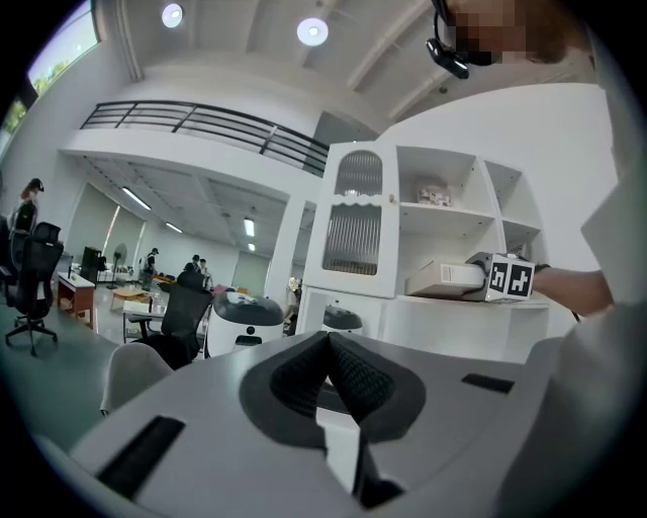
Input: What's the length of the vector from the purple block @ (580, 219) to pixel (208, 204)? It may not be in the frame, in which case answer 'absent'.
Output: absent
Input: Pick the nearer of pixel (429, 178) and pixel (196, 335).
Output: pixel (429, 178)
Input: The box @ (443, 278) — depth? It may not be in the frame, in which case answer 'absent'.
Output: 11.4 in
